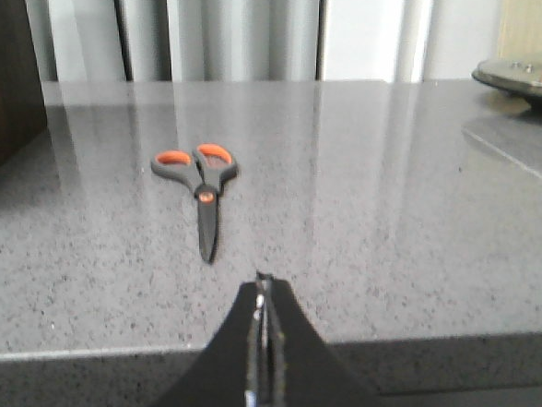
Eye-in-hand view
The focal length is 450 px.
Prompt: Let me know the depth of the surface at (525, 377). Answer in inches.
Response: 10.2

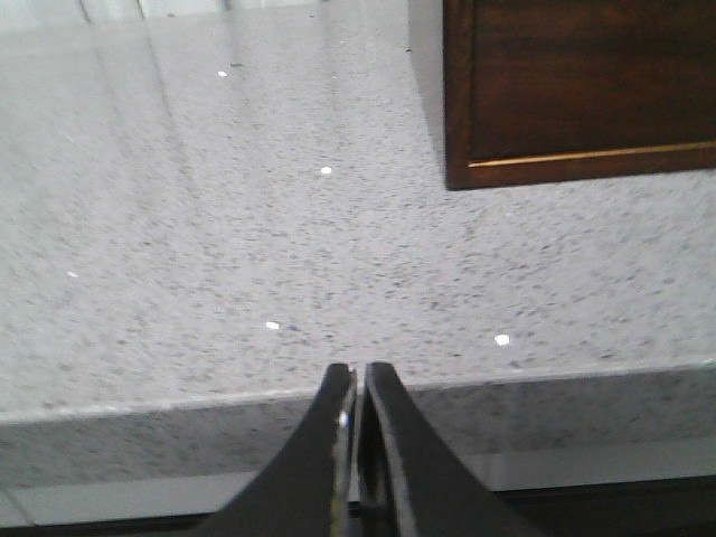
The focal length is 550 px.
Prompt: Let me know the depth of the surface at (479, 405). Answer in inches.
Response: 7.5

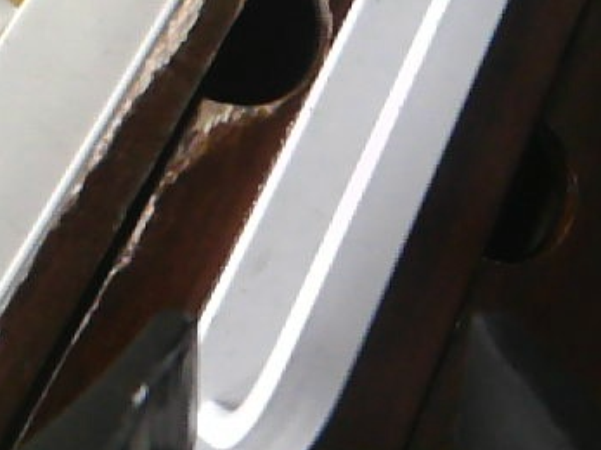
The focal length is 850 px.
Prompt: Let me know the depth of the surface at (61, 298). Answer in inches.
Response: 7.1

